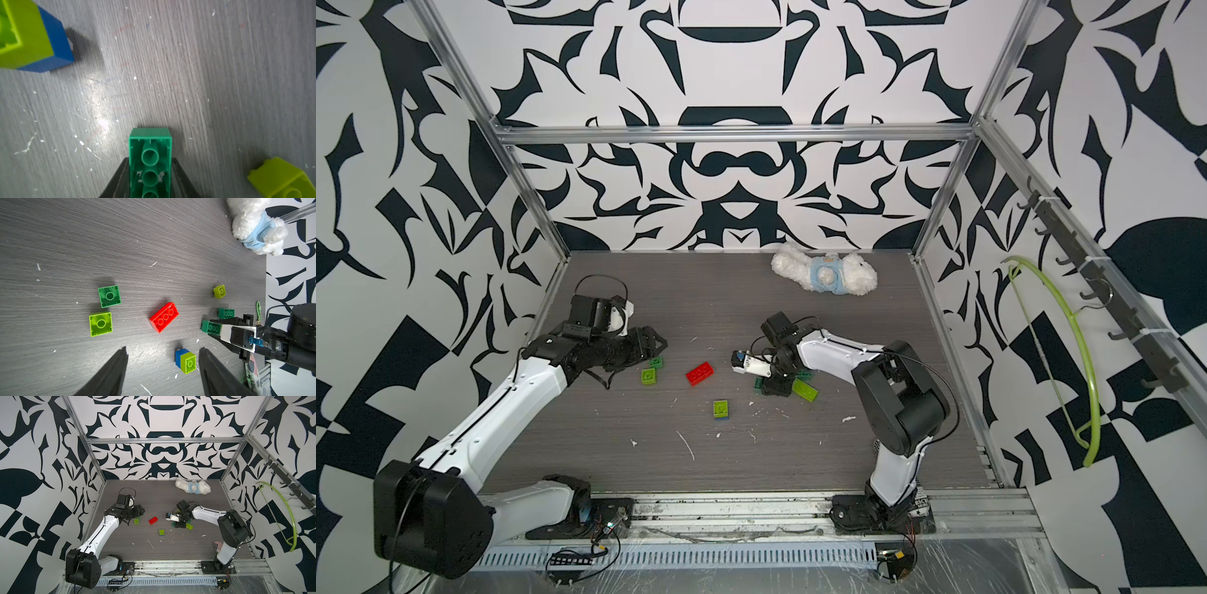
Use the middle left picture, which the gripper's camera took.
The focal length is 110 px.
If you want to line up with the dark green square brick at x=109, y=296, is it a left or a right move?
Left, no doubt.
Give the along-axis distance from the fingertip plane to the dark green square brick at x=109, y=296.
Looks like 108 mm.
